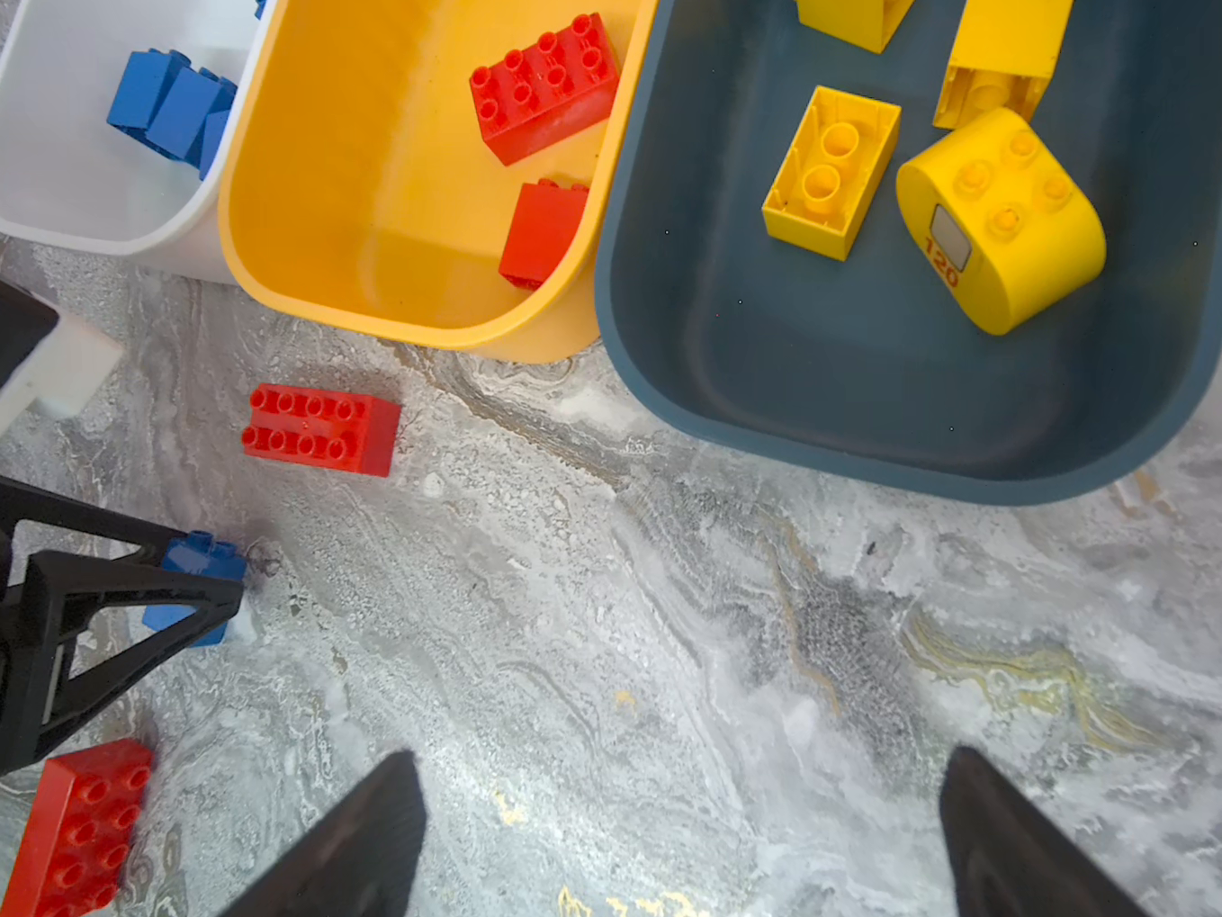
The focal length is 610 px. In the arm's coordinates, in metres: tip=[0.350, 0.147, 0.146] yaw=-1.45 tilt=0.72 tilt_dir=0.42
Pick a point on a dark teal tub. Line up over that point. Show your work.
Dark teal tub: at (835, 382)
Going straight down, the gripper lands at: (762, 667)
Offset right in the image ≈ 0.032 m
Offset up in the image ≈ 0.096 m
Image right, in the arm's axes = (cos(yaw), sin(yaw)) = (cos(-1.45), sin(-1.45)) = (0.121, -0.993)
Image up, in the arm's axes = (-sin(yaw), cos(yaw)) = (0.993, 0.121)
Move = offset right * image right + offset up * image up = 0.032 * (0.121, -0.993) + 0.096 * (0.993, 0.121) = (0.099, -0.020) m
Goal = tip + move = (0.350, 0.147) + (0.099, -0.020) = (0.449, 0.127) m
Length of the move = sqrt(0.099^2 + (-0.020)^2) = 0.101 m
Lined up before moving (within 0.02 m)? 0.101 >= 0.02, so no
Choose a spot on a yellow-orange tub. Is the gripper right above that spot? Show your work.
Yellow-orange tub: at (367, 193)
Going straight down, the gripper lands at: (762, 667)
Offset right in the image ≈ -0.177 m
Offset up in the image ≈ 0.198 m
Image right, in the arm's axes = (cos(yaw), sin(yaw)) = (cos(-1.45), sin(-1.45)) = (0.121, -0.993)
Image up, in the arm's axes = (-sin(yaw), cos(yaw)) = (0.993, 0.121)
Move = offset right * image right + offset up * image up = -0.177 * (0.121, -0.993) + 0.198 * (0.993, 0.121) = (0.175, 0.200) m
Goal = tip + move = (0.350, 0.147) + (0.175, 0.200) = (0.525, 0.347) m
Length of the move = sqrt(0.175^2 + 0.200^2) = 0.266 m
Lined up (within 0.02 m)? 0.266 >= 0.02, so no
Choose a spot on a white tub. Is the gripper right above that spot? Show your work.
White tub: at (88, 4)
Going straight down, the gripper lands at: (762, 667)
Offset right in the image ≈ -0.323 m
Offset up in the image ≈ 0.298 m
Image right, in the arm's axes = (cos(yaw), sin(yaw)) = (cos(-1.45), sin(-1.45)) = (0.121, -0.993)
Image up, in the arm's axes = (-sin(yaw), cos(yaw)) = (0.993, 0.121)
Move = offset right * image right + offset up * image up = -0.323 * (0.121, -0.993) + 0.298 * (0.993, 0.121) = (0.257, 0.357) m
Goal = tip + move = (0.350, 0.147) + (0.257, 0.357) = (0.607, 0.504) m
Length of the move = sqrt(0.257^2 + 0.357^2) = 0.440 m
Lined up (within 0.02 m)? 0.440 >= 0.02, so no
